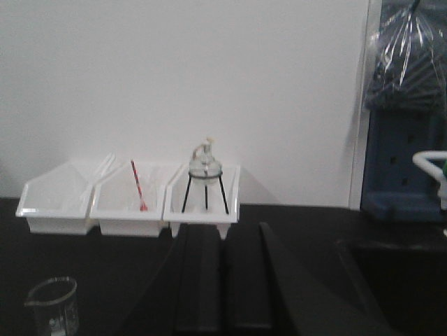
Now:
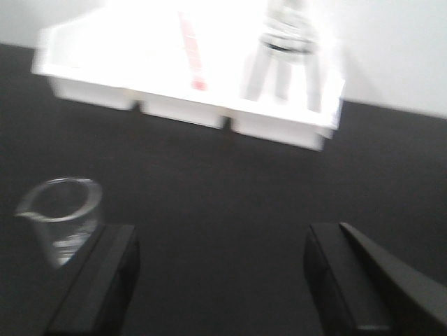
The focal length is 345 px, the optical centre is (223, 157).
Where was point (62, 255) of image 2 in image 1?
[52, 329]
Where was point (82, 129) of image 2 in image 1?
[54, 253]
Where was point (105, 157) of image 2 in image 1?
[75, 270]
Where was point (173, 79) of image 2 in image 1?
[123, 207]
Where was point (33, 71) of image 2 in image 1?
[7, 216]
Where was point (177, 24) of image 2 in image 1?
[124, 167]
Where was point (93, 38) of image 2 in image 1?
[58, 185]
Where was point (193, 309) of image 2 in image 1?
out of view
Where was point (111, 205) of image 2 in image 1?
[82, 301]
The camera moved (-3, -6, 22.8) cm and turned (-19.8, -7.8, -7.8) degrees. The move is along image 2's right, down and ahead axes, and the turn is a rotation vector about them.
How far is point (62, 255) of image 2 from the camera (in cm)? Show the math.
Same point in image 1: (52, 329)
Lens distortion: small
Corrected for the turn = (52, 329) rotated by (19.8, 7.8, 7.8) degrees = (108, 175)
Disparity in y = 175 - 255 = -80 px
Pixels from centre = 175 - 157 = 18 px
Depth = (focal length * move down - pixels from centre * move ahead) / disparity = (345 * (-6) - 18 * 22.8) / (-80) = (-2070 - 410.4) / (-80) = -2480.4 / (-80) = 31.0 cm
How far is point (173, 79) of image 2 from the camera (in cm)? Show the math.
Same point in image 1: (123, 207)
Lens distortion: small
Corrected for the turn = (123, 207) rotated by (19.8, 7.8, 7.8) degrees = (174, 76)
Disparity in y = 76 - 79 = -3 px, too small to triangulate
Depth ~ 64.2 cm
